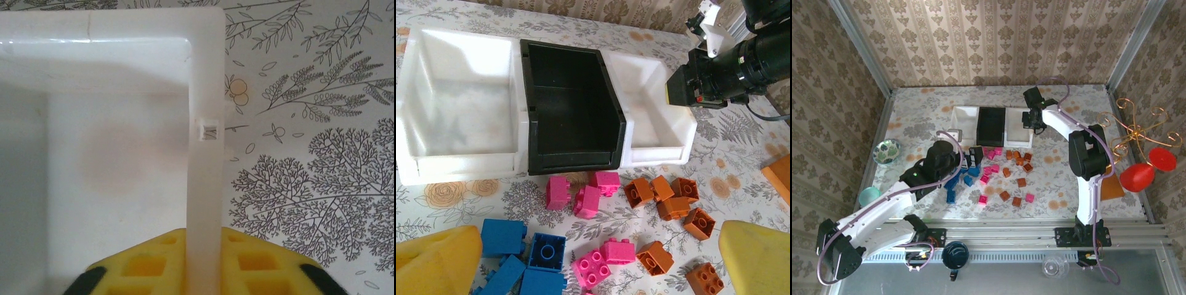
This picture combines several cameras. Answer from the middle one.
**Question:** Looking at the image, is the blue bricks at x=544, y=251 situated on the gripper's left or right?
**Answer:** left

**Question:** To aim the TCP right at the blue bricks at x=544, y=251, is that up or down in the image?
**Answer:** down

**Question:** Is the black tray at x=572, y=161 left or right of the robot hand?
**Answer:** left

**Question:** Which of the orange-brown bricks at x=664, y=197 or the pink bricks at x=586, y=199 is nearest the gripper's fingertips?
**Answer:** the pink bricks

